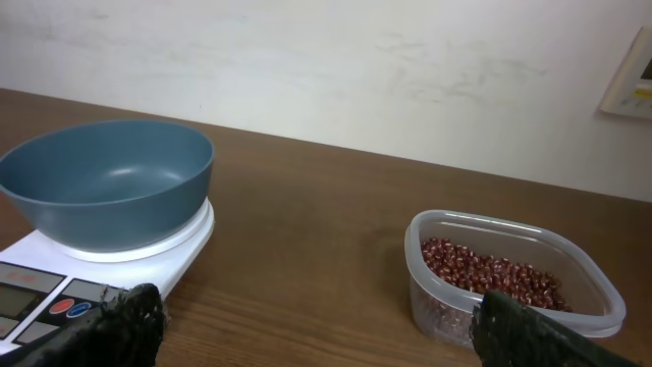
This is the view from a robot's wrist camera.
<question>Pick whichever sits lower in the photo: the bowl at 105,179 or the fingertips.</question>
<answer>The fingertips are lower in the photo.</answer>
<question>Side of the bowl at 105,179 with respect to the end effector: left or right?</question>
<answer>The answer is left.</answer>
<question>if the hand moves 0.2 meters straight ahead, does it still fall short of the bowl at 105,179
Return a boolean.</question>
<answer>true</answer>
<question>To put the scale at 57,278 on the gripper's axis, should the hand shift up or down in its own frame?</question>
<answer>It's down in the gripper's frame.</answer>
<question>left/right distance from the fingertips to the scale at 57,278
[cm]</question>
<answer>22.0 centimeters left.</answer>
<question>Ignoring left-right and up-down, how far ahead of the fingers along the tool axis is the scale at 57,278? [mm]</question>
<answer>The scale at 57,278 is 140 millimeters ahead.</answer>
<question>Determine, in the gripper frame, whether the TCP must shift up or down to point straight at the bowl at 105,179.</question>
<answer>It's down.</answer>
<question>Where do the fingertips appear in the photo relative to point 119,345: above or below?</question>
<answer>In the photo, the fingertips are above point 119,345.</answer>
